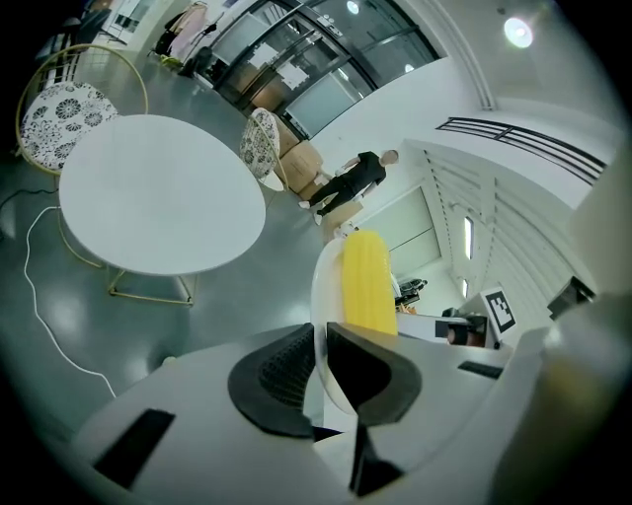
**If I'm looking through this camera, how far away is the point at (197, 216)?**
0.24 m.

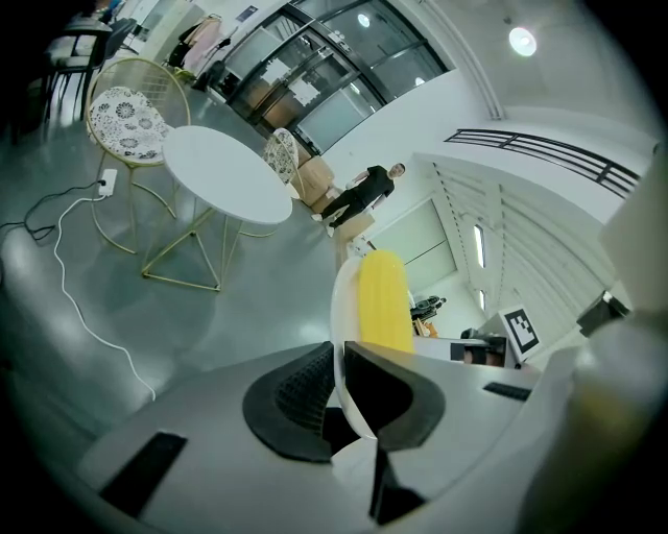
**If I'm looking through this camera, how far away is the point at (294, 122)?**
2.61 m.

